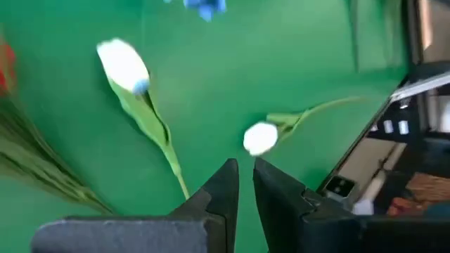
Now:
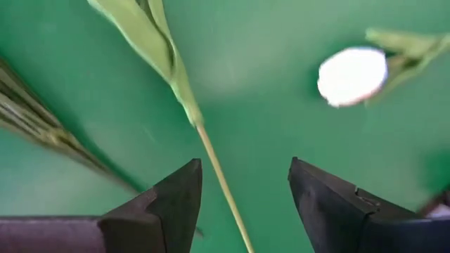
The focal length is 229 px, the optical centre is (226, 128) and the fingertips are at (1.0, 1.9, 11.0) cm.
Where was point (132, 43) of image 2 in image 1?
[145, 128]
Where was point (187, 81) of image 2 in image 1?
[173, 149]
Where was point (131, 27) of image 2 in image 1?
[147, 120]
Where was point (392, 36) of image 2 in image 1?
[279, 116]
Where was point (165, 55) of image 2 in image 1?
[163, 135]
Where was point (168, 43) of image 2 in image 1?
[164, 127]
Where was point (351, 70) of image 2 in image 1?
[261, 136]
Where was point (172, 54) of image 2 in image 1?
[167, 133]
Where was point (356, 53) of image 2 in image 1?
[263, 125]
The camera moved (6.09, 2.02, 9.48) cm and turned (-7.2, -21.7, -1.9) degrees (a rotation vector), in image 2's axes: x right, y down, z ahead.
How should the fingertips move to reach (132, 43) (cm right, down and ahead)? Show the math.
In image 1: (145, 128)
Lens distortion: small
Without the rotation = (145, 128) rotated by (7.2, 21.7, 1.9) degrees = (235, 98)
Shift in x = 235 - 132 = 103 px
Pixels from centre = 235 - 226 = 9 px
Depth = (focal length * move right - pixels from centre * move ahead) / shift = (229 * 6.09 - 9 * 9.48) / 103 = (1394.61 - 85.32) / 103 = 1309.29 / 103 = 12.7 cm
Right of the camera ≈ -5.3 cm
Down from the camera ≈ -4.8 cm
From the fingertips = (right, down, depth) - fingertips = (-5.3, -4.8, 12.7) - (1.0, 1.9, 11.0) = (-6.3, -6.7, 1.7) cm
Between the fingers? no
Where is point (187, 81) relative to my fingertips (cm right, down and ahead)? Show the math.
In image 1: (173, 149)
Lens distortion: small
Without the rotation = (173, 149) rotated by (7.2, 21.7, 1.9) degrees = (261, 119)
Shift in x = 261 - 187 = 74 px
Pixels from centre = 261 - 226 = 35 px
Depth = (focal length * move right - pixels from centre * move ahead) / shift = (229 * 6.09 - 35 * 9.48) / 74 = (1394.61 - 331.8) / 74 = 1062.81 / 74 = 14.4 cm
Right of the camera = (x - centre x) * depth / focal length = (187 - 226) * 14.4 / 229 = -2.5 cm
Down from the camera = (y - centre y) * depth / focal length = (81 - 128) * 14.4 / 229 = -3.0 cm
From the fingertips = (right, down, depth) - fingertips = (-2.5, -3.0, 14.4) - (1.0, 1.9, 11.0) = (-3.5, -4.9, 3.4) cm
Between the fingers? no
